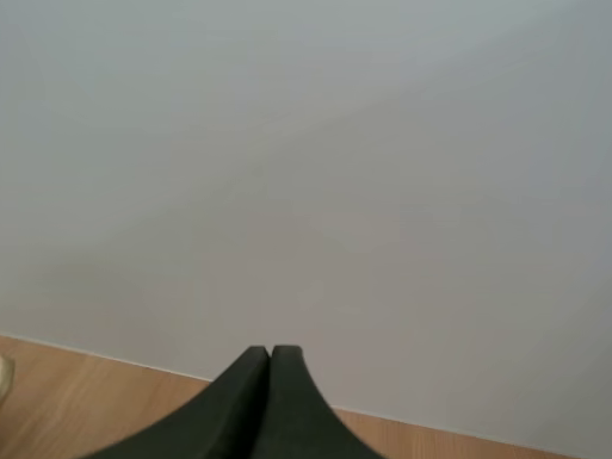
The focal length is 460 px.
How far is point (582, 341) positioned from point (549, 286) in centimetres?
7.0

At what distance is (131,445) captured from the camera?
0.207 ft

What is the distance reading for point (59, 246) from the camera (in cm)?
44.6

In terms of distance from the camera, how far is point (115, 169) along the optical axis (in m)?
0.41

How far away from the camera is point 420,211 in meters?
0.38

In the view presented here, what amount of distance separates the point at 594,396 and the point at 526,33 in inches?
13.59

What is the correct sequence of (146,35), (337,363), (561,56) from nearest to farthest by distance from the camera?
1. (561,56)
2. (146,35)
3. (337,363)

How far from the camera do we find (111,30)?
358mm

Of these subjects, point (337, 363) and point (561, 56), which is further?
point (337, 363)

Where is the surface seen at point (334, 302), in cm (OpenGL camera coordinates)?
(2.7, -6.8, -42.8)

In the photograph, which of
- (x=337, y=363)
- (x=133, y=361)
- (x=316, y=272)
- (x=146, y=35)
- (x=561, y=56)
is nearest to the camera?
(x=561, y=56)

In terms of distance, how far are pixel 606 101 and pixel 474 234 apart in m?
0.14

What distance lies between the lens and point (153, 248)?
43.2 centimetres

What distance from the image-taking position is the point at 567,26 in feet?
1.03

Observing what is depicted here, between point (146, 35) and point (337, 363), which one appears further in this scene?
point (337, 363)

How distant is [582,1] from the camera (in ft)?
1.01

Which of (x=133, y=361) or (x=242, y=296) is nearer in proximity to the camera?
(x=242, y=296)

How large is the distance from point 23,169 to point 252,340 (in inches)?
10.18

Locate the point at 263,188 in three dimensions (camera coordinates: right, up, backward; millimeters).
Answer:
(-36, 34, -393)

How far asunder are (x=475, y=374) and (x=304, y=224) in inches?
8.82

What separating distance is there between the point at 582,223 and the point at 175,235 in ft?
1.14

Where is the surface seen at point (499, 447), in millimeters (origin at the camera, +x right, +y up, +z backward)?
(199, -225, -460)

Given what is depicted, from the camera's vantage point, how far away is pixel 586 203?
36.0 cm
